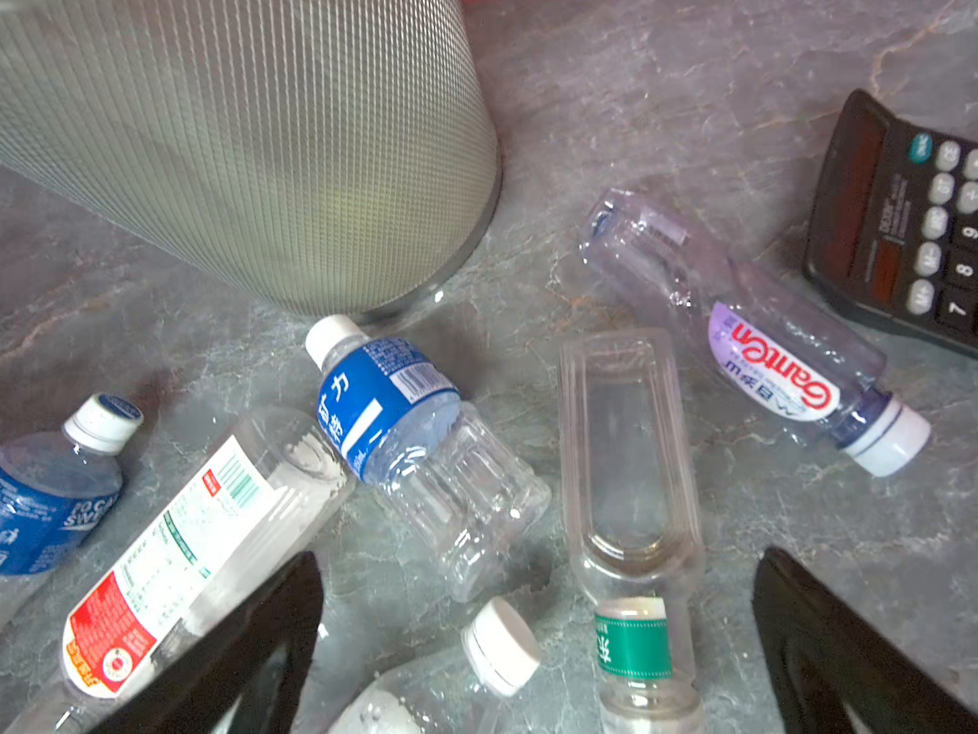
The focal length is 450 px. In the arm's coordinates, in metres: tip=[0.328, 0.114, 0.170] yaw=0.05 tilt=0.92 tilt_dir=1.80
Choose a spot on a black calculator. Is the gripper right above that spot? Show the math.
Black calculator: at (958, 236)
Going straight down, the gripper lands at: (590, 558)
Offset right in the picture ~ 0.199 m
Offset up in the picture ~ 0.139 m
Picture right, in the arm's axes = (cos(yaw), sin(yaw)) = (cos(0.05), sin(0.05)) = (0.999, 0.050)
Picture up, in the arm's axes = (-sin(yaw), cos(yaw)) = (-0.050, 0.999)
Move = offset right * picture right + offset up * picture up = 0.199 * (0.999, 0.050) + 0.139 * (-0.050, 0.999) = (0.192, 0.149) m
New position = tip + move = (0.328, 0.114) + (0.192, 0.149) = (0.520, 0.263) m
Length of the move = sqrt(0.192**2 + 0.149**2) = 0.243 m
Lined up (within 0.02 m)? 0.243 >= 0.02, so no
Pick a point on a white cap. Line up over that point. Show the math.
White cap: at (501, 645)
Going straight down, the gripper lands at: (590, 558)
Offset right in the picture ~ -0.039 m
Offset up in the picture ~ -0.030 m
Picture right, in the arm's axes = (cos(yaw), sin(yaw)) = (cos(0.05), sin(0.05)) = (0.999, 0.050)
Picture up, in the arm's axes = (-sin(yaw), cos(yaw)) = (-0.050, 0.999)
Move = offset right * picture right + offset up * picture up = -0.039 * (0.999, 0.050) + (-0.030) * (-0.050, 0.999) = (-0.037, -0.032) m
New position = tip + move = (0.328, 0.114) + (-0.037, -0.032) = (0.291, 0.082) m
Length of the move = sqrt((-0.037)**2 + (-0.032)**2) = 0.049 m
Lined up already (within 0.02 m)? 0.049 >= 0.02, so no
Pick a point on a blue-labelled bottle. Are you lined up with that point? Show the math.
Blue-labelled bottle: at (416, 443)
Going straight down, the gripper lands at: (590, 558)
Offset right in the picture ~ -0.075 m
Offset up in the picture ~ 0.047 m
Picture right, in the arm's axes = (cos(yaw), sin(yaw)) = (cos(0.05), sin(0.05)) = (0.999, 0.050)
Picture up, in the arm's axes = (-sin(yaw), cos(yaw)) = (-0.050, 0.999)
Move = offset right * picture right + offset up * picture up = -0.075 * (0.999, 0.050) + 0.047 * (-0.050, 0.999) = (-0.077, 0.043) m
New position = tip + move = (0.328, 0.114) + (-0.077, 0.043) = (0.251, 0.157) m
Length of the move = sqrt((-0.077)**2 + 0.043**2) = 0.088 m
Lined up (within 0.02 m)? 0.088 >= 0.02, so no
